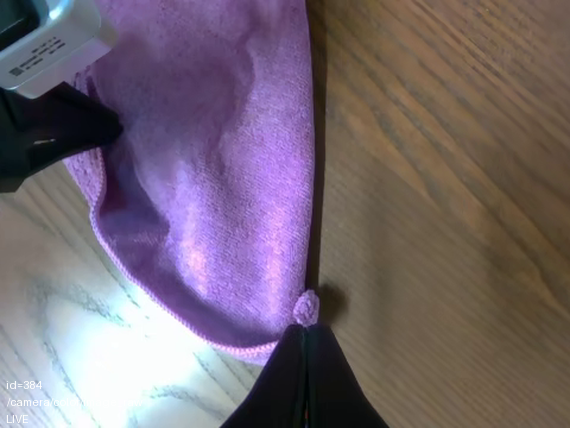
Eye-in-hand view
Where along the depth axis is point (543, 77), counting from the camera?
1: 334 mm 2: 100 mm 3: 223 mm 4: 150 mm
3
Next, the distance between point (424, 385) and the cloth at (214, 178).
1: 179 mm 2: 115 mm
1
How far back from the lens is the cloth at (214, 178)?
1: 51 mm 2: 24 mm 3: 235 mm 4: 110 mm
3
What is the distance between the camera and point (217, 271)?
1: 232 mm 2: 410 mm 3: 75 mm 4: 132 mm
1
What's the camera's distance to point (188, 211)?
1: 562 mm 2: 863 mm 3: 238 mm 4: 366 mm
3
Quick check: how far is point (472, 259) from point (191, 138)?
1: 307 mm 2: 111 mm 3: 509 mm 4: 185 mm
4
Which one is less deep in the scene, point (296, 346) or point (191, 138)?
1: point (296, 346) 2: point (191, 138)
1
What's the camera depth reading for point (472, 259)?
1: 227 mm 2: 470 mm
1
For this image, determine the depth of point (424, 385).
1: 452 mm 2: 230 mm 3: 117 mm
2
